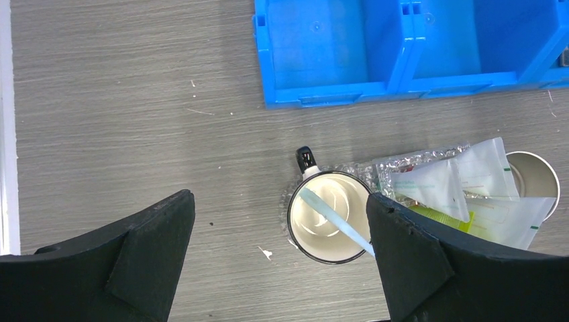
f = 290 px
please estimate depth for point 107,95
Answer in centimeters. 38.7 cm
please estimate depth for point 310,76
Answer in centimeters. 38.8 cm
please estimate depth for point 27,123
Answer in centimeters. 38.5 cm
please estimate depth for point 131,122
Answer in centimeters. 38.5 cm
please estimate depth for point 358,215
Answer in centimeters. 28.4 cm
